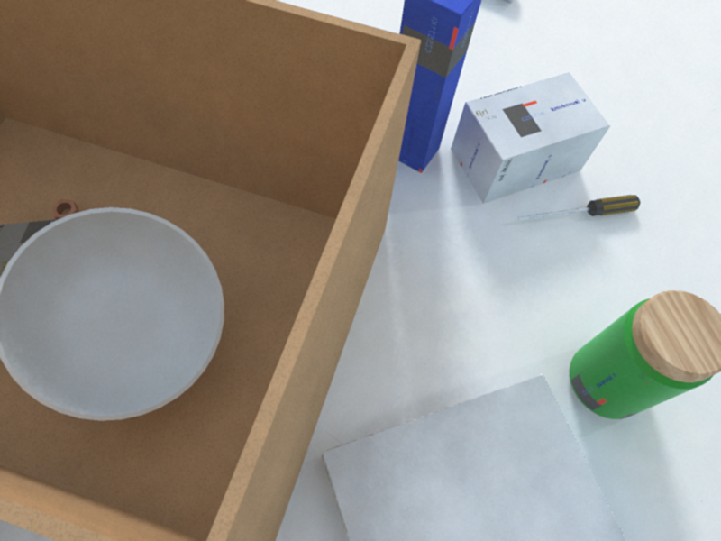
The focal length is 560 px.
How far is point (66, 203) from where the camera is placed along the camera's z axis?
50.9 centimetres

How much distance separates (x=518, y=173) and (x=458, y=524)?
30.6 centimetres

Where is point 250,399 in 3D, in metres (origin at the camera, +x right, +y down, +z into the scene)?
(-0.087, 0.103, 0.449)

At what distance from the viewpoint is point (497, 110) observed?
1.680 ft

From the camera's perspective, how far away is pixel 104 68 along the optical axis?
0.442 m

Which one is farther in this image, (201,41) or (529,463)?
(529,463)

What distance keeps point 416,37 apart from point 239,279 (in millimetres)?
247

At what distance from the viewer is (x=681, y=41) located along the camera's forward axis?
2.191 ft

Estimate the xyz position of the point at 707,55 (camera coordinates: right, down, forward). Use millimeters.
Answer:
(407, -252, 660)

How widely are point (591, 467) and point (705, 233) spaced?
0.267 meters

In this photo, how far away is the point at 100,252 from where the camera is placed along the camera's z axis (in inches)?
16.80

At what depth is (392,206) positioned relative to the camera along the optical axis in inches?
21.33

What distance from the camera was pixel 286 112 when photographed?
1.371ft

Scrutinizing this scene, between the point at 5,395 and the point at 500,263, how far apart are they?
1.403ft

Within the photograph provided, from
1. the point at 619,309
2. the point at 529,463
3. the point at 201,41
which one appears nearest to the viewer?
the point at 201,41

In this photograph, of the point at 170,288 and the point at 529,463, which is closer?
the point at 529,463

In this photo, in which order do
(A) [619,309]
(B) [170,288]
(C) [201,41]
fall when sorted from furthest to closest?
(A) [619,309], (B) [170,288], (C) [201,41]

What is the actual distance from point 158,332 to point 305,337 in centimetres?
23.4

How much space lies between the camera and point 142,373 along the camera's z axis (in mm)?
425

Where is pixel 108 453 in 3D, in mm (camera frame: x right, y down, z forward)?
(-190, 138, 425)

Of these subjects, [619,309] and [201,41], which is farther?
[619,309]

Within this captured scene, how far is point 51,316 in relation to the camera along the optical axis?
1.350 ft

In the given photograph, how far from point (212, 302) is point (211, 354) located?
1.63 inches
